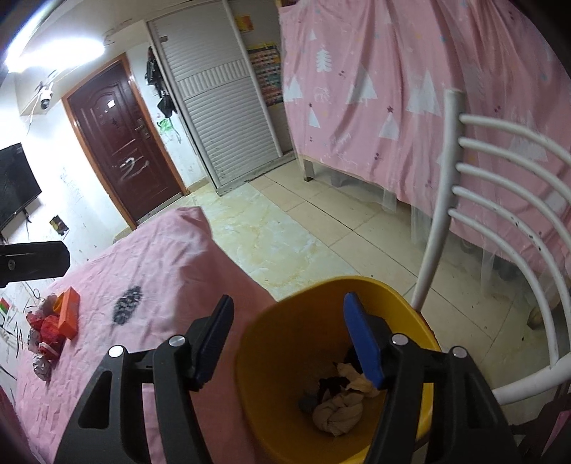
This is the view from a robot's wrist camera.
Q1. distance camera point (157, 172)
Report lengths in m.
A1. about 2.16 meters

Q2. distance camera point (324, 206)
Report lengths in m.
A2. about 1.50 meters

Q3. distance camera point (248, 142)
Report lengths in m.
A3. about 1.95 meters

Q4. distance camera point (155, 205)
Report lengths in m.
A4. about 2.33 meters

